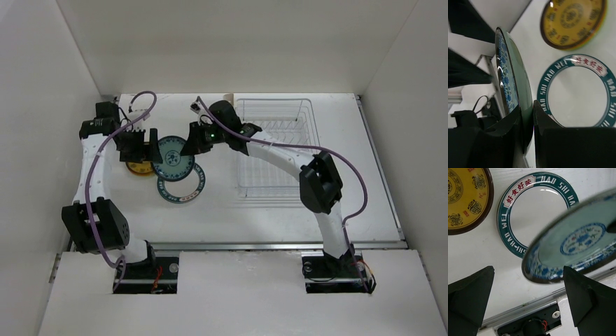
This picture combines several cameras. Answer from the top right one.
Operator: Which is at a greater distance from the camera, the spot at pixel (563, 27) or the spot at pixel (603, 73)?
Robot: My answer is the spot at pixel (563, 27).
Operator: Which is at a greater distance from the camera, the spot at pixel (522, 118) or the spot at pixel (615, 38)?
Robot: My answer is the spot at pixel (615, 38).
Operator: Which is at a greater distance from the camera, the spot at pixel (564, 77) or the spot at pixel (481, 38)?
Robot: My answer is the spot at pixel (564, 77).
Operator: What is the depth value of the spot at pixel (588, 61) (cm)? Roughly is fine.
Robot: Somewhere near 27 centimeters.
